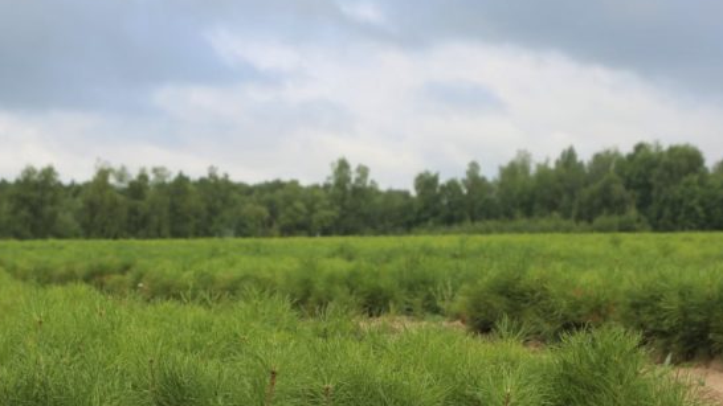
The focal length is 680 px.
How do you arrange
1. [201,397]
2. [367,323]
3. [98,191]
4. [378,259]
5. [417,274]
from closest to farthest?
[201,397] → [367,323] → [417,274] → [378,259] → [98,191]

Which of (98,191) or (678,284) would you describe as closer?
(678,284)

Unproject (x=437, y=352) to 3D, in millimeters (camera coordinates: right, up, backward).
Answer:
(410, -815, -3738)

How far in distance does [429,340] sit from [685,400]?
131 centimetres

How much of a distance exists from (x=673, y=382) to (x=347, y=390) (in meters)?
1.68

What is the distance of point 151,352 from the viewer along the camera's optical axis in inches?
128

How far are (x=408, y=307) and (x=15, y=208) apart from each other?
74.2m

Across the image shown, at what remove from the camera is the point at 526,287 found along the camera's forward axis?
298 inches

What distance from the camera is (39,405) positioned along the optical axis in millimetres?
2554

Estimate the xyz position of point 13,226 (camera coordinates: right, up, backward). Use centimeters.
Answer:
(-3786, -255, -7143)

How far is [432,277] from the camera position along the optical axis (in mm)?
9201

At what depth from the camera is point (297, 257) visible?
506 inches

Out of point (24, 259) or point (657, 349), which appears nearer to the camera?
point (657, 349)

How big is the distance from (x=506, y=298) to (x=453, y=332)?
327 cm

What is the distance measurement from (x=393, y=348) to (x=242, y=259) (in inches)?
333

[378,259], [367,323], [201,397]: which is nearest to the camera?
[201,397]

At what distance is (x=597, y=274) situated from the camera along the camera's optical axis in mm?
7891

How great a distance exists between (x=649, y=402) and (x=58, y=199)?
79.4m

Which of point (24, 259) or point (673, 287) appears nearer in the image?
point (673, 287)

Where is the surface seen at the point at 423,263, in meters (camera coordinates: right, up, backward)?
(0.88, -0.89, -9.99)

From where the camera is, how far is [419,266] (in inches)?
382

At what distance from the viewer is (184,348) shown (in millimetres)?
3752

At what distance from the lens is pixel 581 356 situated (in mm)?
3625
